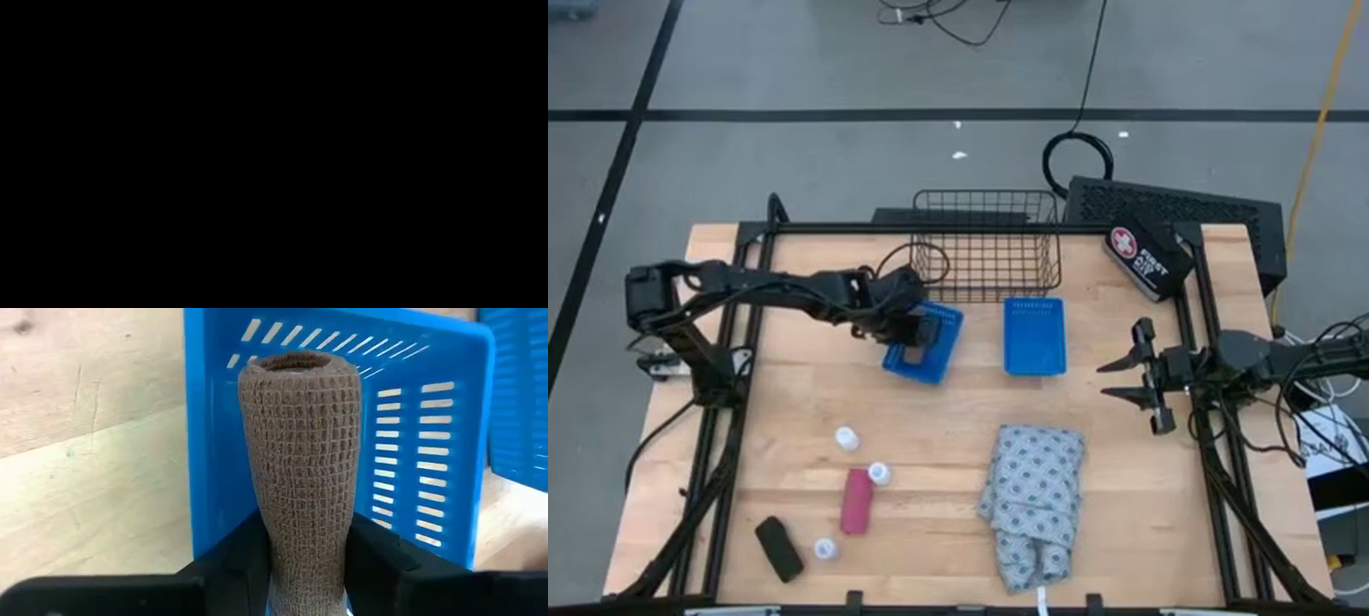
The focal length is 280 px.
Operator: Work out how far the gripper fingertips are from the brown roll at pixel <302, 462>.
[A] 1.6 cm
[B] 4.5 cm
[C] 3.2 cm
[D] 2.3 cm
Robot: [B] 4.5 cm
